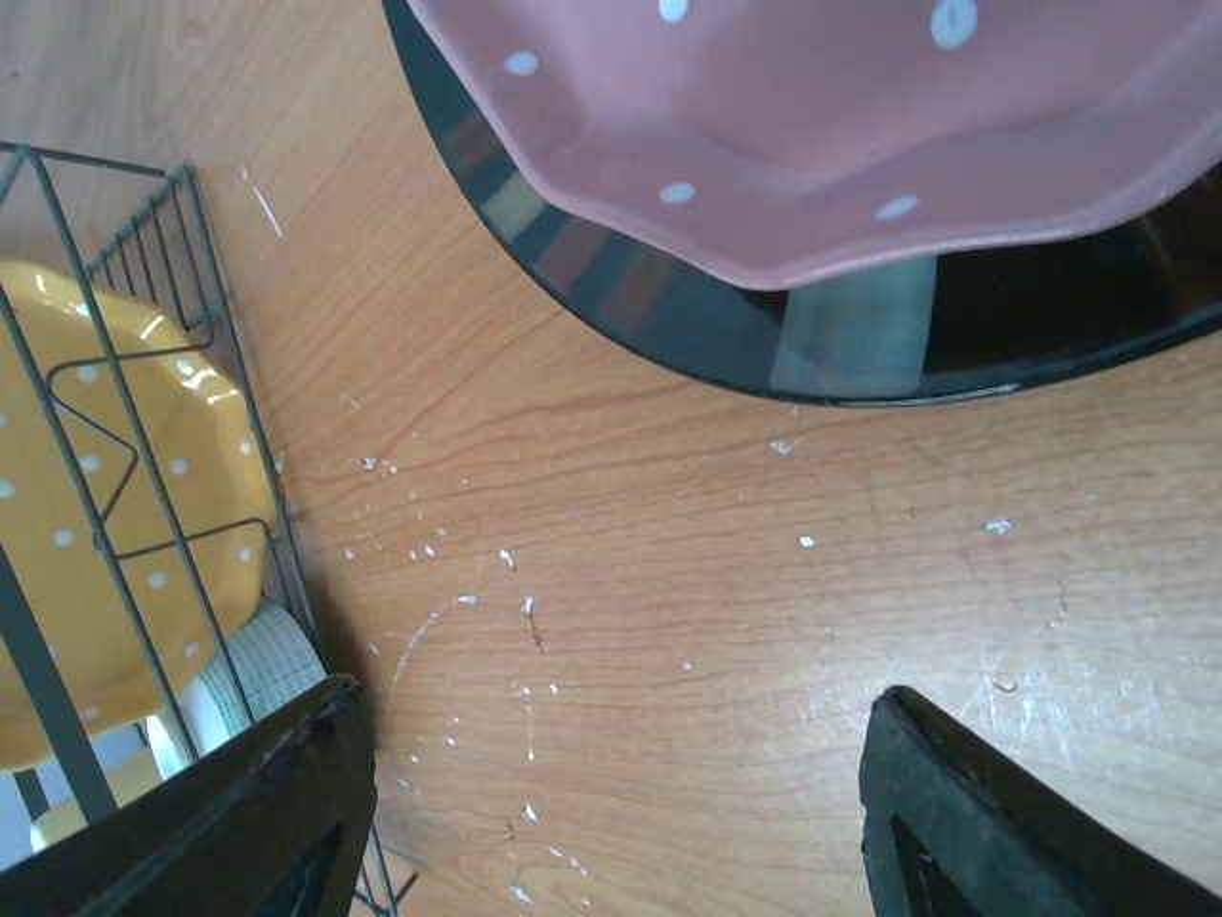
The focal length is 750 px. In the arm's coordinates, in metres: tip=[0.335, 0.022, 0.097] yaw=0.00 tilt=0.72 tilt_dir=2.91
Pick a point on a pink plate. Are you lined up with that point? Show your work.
Pink plate: at (821, 134)
Spot straight below the gripper: (892, 502)
Gap right in the image ≈ -0.008 m
Gap up in the image ≈ 0.071 m
Image right, in the arm's axes = (cos(yaw), sin(yaw)) = (cos(0.00), sin(0.00)) = (1.000, 0.000)
Image up, in the arm's axes = (-sin(yaw), cos(yaw)) = (0.000, 1.000)
Move = gap right · image right + gap up · image up = -0.008 · (1.000, 0.000) + 0.071 · (0.000, 1.000) = (-0.008, 0.071) m
Goal = tip + move = (0.335, 0.022) + (-0.008, 0.071) = (0.327, 0.093) m
Length of the move = √((-0.008)² + 0.071²) = 0.071 m
Lined up (within 0.02 m)? 0.071 ≥ 0.02, so no
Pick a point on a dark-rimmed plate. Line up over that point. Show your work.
Dark-rimmed plate: at (860, 335)
Spot straight below the gripper: (892, 502)
Gap right in the image ≈ 0.001 m
Gap up in the image ≈ 0.039 m
Image right, in the arm's axes = (cos(yaw), sin(yaw)) = (cos(0.00), sin(0.00)) = (1.000, 0.000)
Image up, in the arm's axes = (-sin(yaw), cos(yaw)) = (0.000, 1.000)
Move = gap right · image right + gap up · image up = 0.001 · (1.000, 0.000) + 0.039 · (0.000, 1.000) = (0.001, 0.039) m
Goal = tip + move = (0.335, 0.022) + (0.001, 0.039) = (0.336, 0.061) m
Length of the move = √(0.001² + 0.039²) = 0.039 m
Lined up before moving (within 0.02 m)? 0.039 ≥ 0.02, so no
